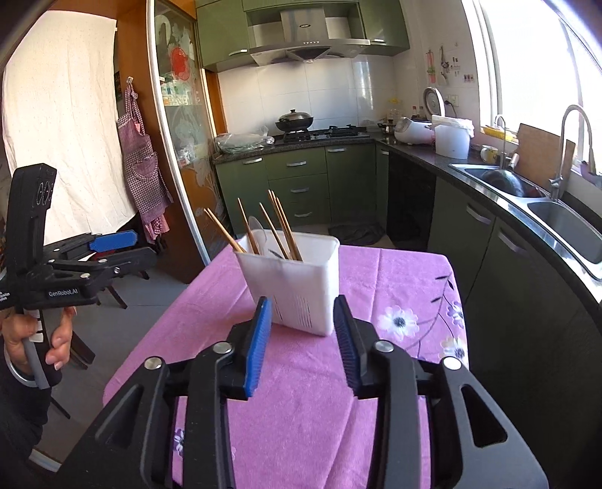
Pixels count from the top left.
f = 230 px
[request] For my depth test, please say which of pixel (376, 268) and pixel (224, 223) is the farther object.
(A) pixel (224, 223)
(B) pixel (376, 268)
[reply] (A)
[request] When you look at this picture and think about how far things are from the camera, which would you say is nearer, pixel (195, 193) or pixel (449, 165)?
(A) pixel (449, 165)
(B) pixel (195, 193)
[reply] (A)
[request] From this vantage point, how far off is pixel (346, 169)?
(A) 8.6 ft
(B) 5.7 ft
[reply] (B)
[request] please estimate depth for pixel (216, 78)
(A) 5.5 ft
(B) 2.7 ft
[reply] (A)
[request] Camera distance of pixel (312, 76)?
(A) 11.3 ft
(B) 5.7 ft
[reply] (B)
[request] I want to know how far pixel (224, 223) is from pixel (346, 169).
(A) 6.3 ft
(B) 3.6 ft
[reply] (B)
